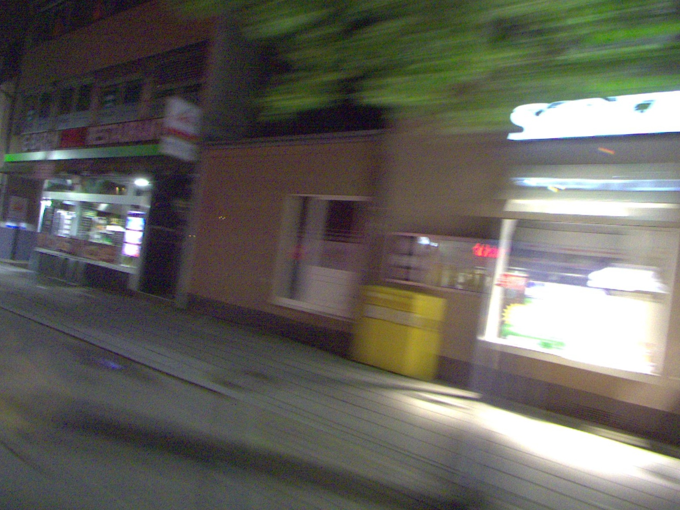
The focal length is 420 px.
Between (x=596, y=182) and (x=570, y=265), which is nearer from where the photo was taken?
(x=596, y=182)

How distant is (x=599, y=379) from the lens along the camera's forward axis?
5282 mm

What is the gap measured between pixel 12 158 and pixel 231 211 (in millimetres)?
12280

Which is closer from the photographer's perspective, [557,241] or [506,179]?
[506,179]

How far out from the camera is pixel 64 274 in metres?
13.3

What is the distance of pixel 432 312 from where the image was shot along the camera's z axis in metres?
6.43

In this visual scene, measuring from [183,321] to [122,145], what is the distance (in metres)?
6.23

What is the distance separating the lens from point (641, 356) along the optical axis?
5.44 meters

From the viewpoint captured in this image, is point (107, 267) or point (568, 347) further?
point (107, 267)

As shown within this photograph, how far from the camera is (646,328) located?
546 centimetres

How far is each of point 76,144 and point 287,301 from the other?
9860mm

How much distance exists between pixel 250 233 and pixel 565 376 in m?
6.34

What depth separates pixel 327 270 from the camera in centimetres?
797

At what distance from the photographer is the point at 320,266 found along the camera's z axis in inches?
319

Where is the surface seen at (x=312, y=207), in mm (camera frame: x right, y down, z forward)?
(-634, -1052, 9737)

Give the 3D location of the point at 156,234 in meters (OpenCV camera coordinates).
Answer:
(-5.02, -0.53, 11.44)

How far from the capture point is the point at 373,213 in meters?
7.38

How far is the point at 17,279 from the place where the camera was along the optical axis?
11036mm

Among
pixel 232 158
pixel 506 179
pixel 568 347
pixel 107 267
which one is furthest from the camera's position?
pixel 107 267

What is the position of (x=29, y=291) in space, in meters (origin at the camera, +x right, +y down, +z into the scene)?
(-6.22, 0.71, 8.34)

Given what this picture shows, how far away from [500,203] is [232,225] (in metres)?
5.73

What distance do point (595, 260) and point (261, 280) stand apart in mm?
7592

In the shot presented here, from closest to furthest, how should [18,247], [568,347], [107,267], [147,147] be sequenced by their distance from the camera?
[568,347] < [147,147] < [107,267] < [18,247]
